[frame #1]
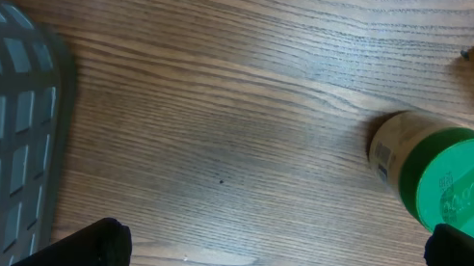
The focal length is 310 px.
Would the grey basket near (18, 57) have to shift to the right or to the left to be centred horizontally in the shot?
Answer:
Right.
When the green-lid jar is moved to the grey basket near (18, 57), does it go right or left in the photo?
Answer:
Left.
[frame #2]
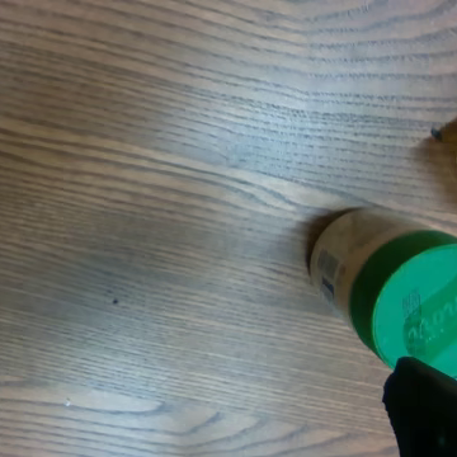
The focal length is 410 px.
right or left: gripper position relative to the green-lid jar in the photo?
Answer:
Left.
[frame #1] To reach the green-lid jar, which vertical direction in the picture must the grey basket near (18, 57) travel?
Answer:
Down.
